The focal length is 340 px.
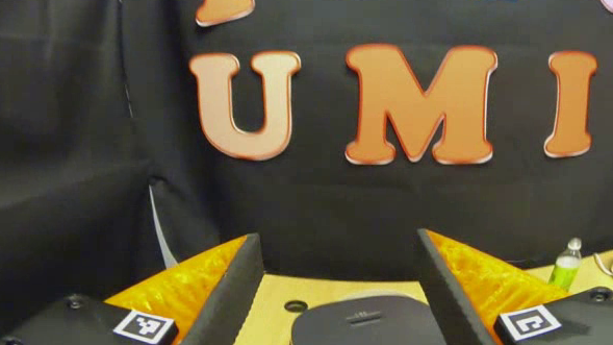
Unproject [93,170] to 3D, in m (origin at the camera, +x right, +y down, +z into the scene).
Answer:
(-0.584, 0.030, 0.786)

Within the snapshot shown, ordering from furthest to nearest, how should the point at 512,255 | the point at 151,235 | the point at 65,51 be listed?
1. the point at 151,235
2. the point at 512,255
3. the point at 65,51

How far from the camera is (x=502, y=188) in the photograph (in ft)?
2.539

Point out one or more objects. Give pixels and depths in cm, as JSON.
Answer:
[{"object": "green bottle", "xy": [566, 263], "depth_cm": 54.6}]

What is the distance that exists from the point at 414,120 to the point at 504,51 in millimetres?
306

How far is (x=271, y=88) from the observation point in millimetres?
823

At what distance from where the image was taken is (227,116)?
89.7 cm

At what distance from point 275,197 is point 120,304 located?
837mm

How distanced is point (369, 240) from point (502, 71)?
61.3cm

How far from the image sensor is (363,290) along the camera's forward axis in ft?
2.810

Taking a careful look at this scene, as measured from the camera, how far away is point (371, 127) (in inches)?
31.09

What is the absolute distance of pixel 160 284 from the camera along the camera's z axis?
11.6 cm

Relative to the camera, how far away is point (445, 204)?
0.820 m

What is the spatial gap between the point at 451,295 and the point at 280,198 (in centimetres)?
83.3

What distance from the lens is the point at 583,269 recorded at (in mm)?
685

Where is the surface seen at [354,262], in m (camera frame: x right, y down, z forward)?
(0.132, 0.302, 0.937)

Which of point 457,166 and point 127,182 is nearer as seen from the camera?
point 457,166

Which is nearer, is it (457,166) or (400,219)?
(457,166)
